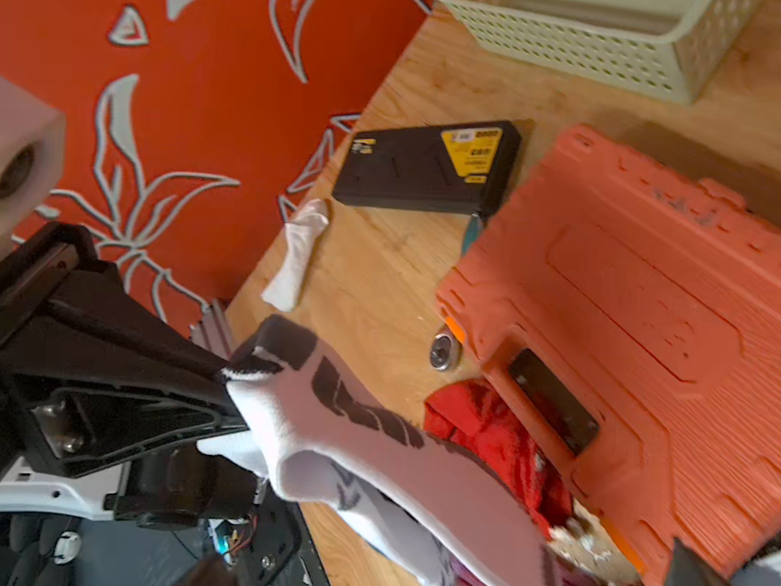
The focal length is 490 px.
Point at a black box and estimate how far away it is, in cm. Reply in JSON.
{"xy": [432, 165], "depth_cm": 52.4}
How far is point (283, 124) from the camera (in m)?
0.685
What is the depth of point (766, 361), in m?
0.262
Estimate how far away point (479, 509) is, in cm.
19.1
